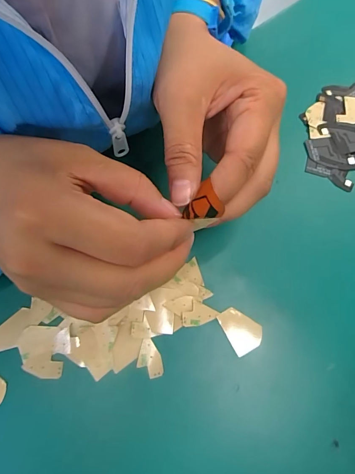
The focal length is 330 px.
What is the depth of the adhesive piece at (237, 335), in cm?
22.4
